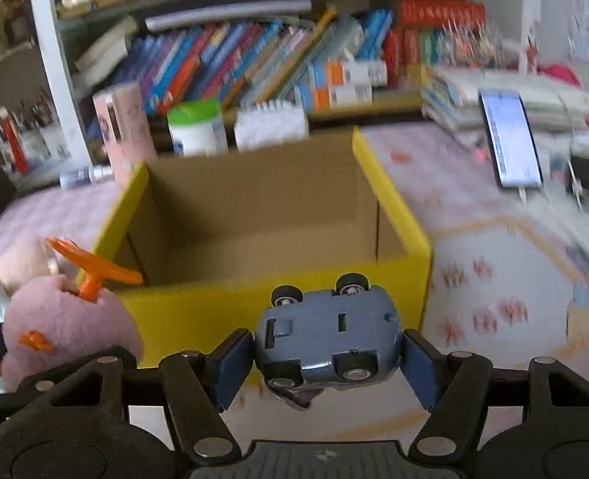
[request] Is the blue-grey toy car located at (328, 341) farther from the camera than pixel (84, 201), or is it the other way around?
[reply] Farther: pixel (84, 201)
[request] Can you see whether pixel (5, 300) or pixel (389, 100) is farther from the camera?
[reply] Pixel (389, 100) is farther.
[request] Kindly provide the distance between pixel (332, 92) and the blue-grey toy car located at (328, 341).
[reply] Approximately 66.2 centimetres.
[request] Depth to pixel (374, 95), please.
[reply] Roughly 73.6 centimetres.
